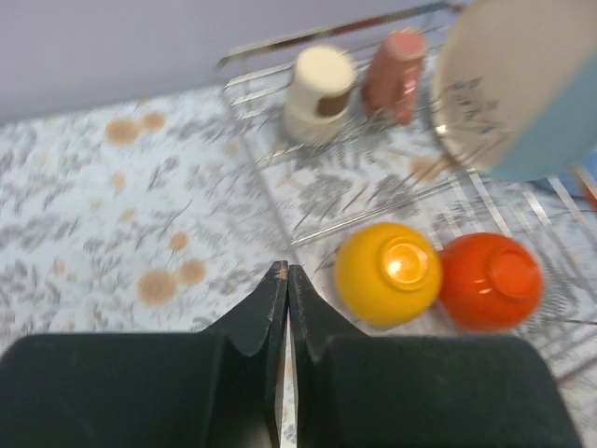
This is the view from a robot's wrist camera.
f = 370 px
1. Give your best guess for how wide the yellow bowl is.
approximately 3.9 inches
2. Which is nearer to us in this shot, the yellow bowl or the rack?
the yellow bowl
